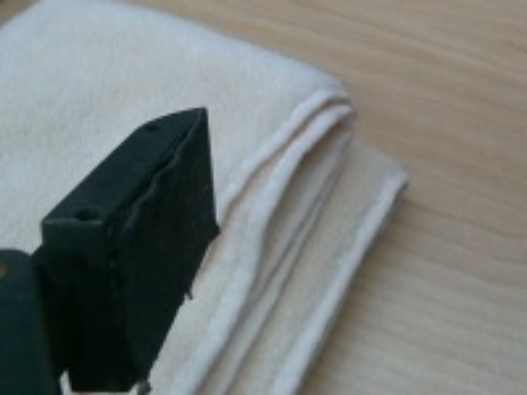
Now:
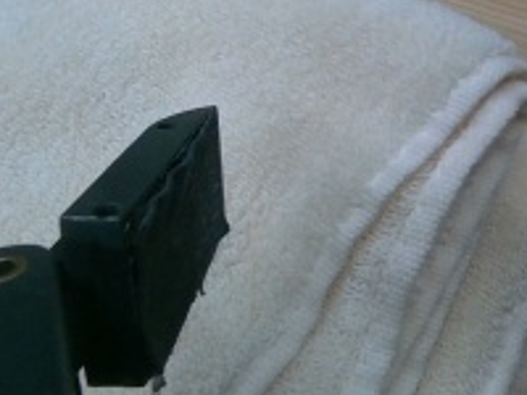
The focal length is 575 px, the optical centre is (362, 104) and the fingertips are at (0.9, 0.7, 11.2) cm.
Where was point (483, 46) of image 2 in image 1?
[315, 81]
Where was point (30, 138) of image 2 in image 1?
[14, 152]
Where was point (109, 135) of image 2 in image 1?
[69, 150]
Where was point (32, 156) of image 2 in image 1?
[16, 163]
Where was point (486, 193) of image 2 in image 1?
[323, 178]
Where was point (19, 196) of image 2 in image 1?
[6, 189]
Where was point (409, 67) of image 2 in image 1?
[269, 97]
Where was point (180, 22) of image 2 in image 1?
[121, 75]
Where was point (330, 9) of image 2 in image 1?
[222, 62]
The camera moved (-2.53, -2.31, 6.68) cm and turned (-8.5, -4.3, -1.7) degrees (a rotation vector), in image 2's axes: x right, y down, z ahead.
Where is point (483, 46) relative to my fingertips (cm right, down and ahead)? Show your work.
In image 1: (315, 81)
Lens distortion: small
Without the rotation = (315, 81) rotated by (8.5, 4.3, 1.7) degrees = (360, -6)
Parallax in x = 360 - 483 = -123 px
Pixels from centre = 360 - 362 = -2 px
Depth = (focal length * move right - pixels from centre * move ahead) / parallax = (575 * (-2.53) - (-2) * 6.68) / (-123) = (-1454.75 - (-13.36)) / (-123) = -1441.39 / (-123) = 11.7 cm
Right of the camera = (x - centre x) * depth / focal length = (483 - 362) * 11.7 / 575 = 2.5 cm
Down from the camera = (y - centre y) * depth / focal length = (46 - 104) * 11.7 / 575 = -1.2 cm
Offset = (right, down, depth) - fingertips = (2.5, -1.2, 11.7) - (0.9, 0.7, 11.2) = (1.6, -1.9, 0.5) cm
Would closing now pinch that exact spot? maybe
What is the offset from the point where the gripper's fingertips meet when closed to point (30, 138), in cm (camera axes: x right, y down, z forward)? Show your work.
In image 1: (14, 152)
Lens distortion: small
Without the rotation = (14, 152) rotated by (8.5, 4.3, 1.7) degrees = (71, 57)
Parallax in y = 57 - 138 = -81 px
Pixels from centre = 57 - 104 = -47 px
Depth = (focal length * move down - pixels from centre * move ahead) / parallax = (575 * (-2.31) - (-47) * 6.68) / (-81) = (-1328.25 - (-313.96)) / (-81) = -1014.29 / (-81) = 12.5 cm
Right of the camera = (x - centre x) * depth / focal length = (30 - 362) * 12.5 / 575 = -7.2 cm
Down from the camera = (y - centre y) * depth / focal length = (138 - 104) * 12.5 / 575 = 0.7 cm
Offset = (right, down, depth) - fingertips = (-7.2, 0.7, 12.5) - (0.9, 0.7, 11.2) = (-8.1, 0.0, 1.3) cm
Would closing now pinch that exact spot? no
